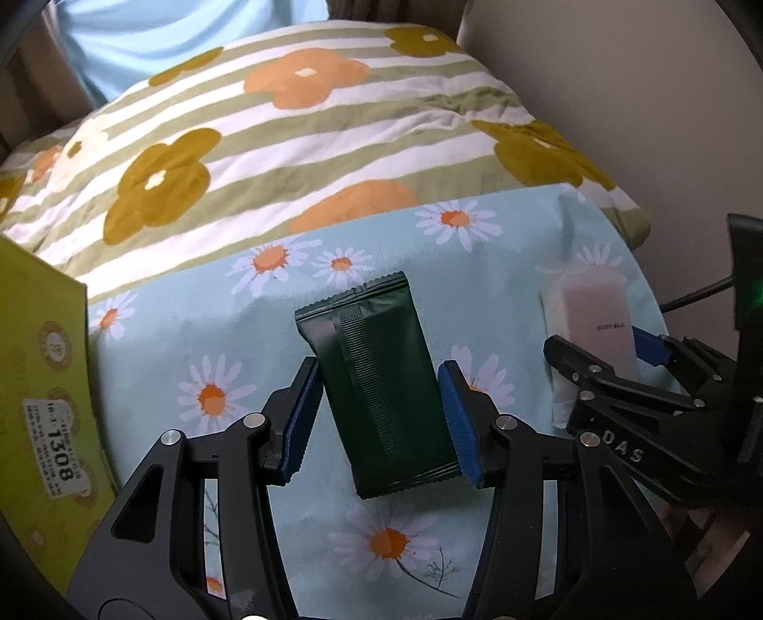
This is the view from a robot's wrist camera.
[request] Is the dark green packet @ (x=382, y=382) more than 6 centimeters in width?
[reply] No.
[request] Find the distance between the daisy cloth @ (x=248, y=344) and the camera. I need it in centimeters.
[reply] 15.8 centimeters.
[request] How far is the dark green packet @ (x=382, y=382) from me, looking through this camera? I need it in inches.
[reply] 4.5 inches.
